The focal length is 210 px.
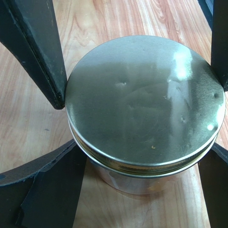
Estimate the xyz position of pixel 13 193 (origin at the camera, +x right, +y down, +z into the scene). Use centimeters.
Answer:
(-3.1, 2.5, 6.9)

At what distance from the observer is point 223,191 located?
0.092 m

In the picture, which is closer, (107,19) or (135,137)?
(135,137)

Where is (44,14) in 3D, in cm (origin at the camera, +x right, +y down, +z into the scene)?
(-2.8, -4.1, 9.0)

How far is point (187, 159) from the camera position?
87 mm

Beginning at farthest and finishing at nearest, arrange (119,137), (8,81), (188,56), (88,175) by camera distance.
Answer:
1. (8,81)
2. (88,175)
3. (188,56)
4. (119,137)

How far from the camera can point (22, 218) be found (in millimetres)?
73

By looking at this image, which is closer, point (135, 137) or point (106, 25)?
point (135, 137)

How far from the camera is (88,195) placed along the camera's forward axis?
0.141 m

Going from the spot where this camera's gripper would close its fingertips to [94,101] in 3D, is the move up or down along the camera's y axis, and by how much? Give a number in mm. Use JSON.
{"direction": "up", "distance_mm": 26}

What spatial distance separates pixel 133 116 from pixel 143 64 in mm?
33

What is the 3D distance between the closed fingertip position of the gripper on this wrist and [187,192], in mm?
52

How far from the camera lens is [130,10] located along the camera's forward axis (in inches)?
10.77

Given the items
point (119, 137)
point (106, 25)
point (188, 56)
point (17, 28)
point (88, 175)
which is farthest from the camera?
point (106, 25)

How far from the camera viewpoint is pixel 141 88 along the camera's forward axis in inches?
4.02

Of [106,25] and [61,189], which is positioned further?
[106,25]

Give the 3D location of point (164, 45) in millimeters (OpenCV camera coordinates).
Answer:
(30, -41, 119)

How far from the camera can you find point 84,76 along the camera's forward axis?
4.29 inches

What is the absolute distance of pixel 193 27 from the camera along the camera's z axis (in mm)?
276

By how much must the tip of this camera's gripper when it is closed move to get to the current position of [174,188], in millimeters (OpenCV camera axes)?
(25, 36, 2)

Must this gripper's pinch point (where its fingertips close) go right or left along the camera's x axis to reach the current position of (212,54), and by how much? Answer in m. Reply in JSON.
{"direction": "right", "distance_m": 0.034}

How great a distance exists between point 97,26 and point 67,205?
0.653ft

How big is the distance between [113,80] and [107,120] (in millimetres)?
23

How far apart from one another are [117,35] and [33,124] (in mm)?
141

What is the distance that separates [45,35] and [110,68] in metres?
0.035

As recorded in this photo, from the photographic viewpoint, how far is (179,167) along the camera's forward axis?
3.49 inches

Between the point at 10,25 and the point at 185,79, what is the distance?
0.256 feet
